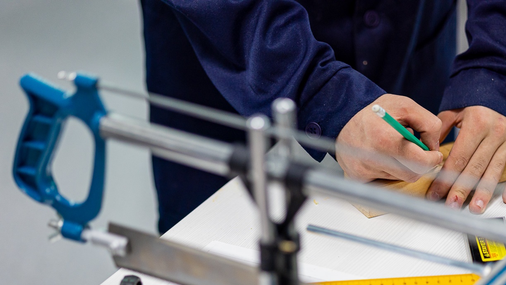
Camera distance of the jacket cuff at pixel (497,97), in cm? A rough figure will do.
Approx. 116 centimeters
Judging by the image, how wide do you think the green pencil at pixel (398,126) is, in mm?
Approx. 8 millimeters
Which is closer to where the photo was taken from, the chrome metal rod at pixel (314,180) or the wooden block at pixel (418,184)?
The chrome metal rod
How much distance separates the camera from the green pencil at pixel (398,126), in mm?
Approx. 1051 millimeters
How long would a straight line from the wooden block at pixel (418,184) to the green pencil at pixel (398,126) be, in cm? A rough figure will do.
Approx. 10 centimeters
